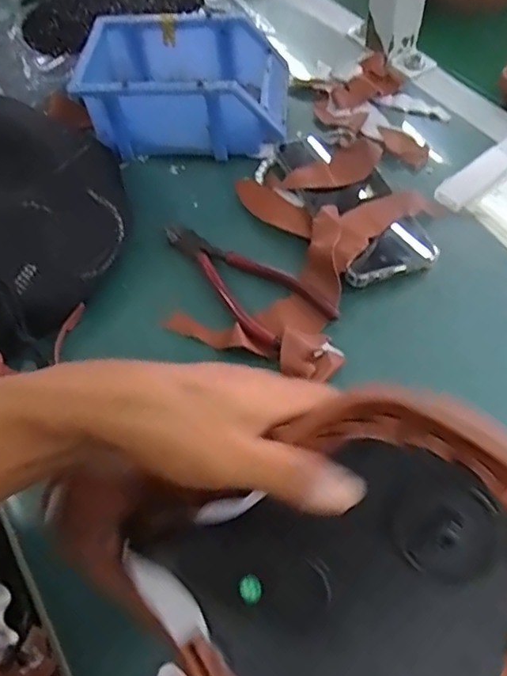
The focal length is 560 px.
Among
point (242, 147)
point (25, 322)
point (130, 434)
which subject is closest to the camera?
point (130, 434)

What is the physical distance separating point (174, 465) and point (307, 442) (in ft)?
0.182

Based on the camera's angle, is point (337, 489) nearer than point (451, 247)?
Yes

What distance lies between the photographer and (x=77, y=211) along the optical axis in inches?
17.49

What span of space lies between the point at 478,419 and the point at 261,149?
0.369m

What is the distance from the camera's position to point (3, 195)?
0.441 metres

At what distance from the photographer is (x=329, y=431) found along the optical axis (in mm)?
233

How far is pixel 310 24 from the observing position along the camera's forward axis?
2.447ft

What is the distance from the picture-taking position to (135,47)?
56.6 centimetres

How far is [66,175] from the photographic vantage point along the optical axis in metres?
0.452

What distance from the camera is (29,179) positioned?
0.455 meters

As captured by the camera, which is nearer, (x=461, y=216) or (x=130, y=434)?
(x=130, y=434)

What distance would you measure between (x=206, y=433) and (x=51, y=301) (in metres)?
0.240

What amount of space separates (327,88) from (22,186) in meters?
0.305

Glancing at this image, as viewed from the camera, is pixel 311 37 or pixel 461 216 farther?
pixel 311 37

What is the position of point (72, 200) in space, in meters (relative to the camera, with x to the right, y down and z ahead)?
(-0.143, -0.109, 0.448)

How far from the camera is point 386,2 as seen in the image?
0.548 metres

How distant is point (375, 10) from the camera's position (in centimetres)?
56.8

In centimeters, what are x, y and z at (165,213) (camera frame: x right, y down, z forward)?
(-7.4, -10.5, 47.3)

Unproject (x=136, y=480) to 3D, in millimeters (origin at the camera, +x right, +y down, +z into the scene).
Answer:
(-59, 72, 287)

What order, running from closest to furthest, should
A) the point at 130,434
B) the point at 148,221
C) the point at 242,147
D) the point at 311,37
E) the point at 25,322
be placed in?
the point at 130,434
the point at 25,322
the point at 148,221
the point at 242,147
the point at 311,37

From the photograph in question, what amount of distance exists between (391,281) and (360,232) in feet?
0.149

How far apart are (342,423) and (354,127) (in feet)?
1.219
